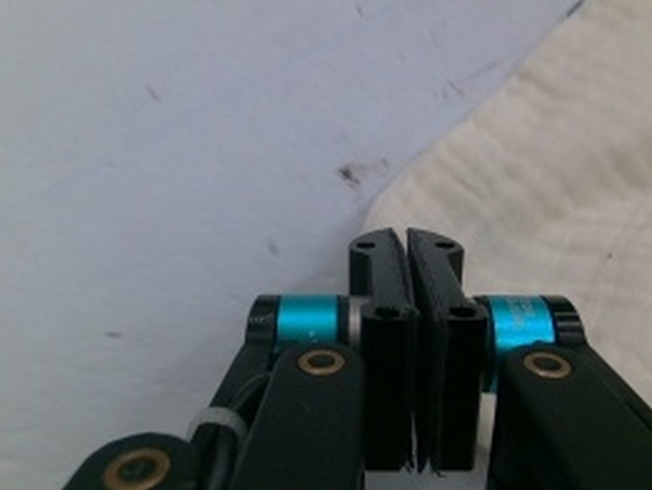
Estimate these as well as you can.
Say whether the spot at (470,256) is located less than 220 millimetres from the camera that shot this. Return a boolean.
True
Depth to the spot at (233,246), please. Tell me briefly.
About 128 millimetres.
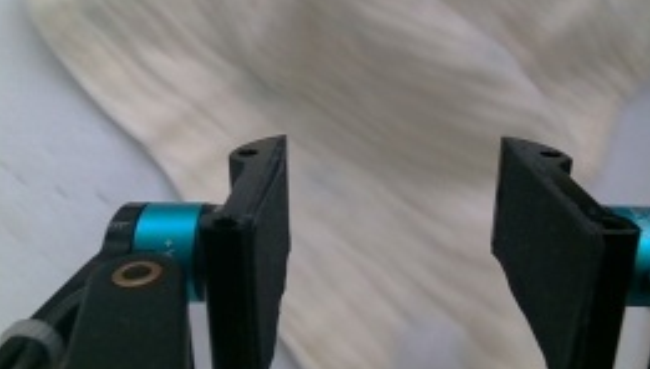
Say whether the spot at (362,263) is located less than 88 millimetres from the camera that shot this. Return a boolean.
False
Depth to the spot at (3,188), please. Tell me briefly.
About 192 millimetres.
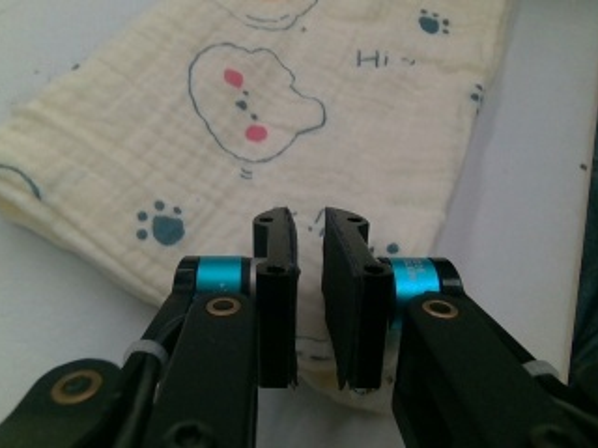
Say whether the spot at (96,144) is located less than 100 millimetres from the camera that shot this. Return a boolean.
False
Depth to the spot at (178,159), please. Tell me briefly.
About 137 millimetres.
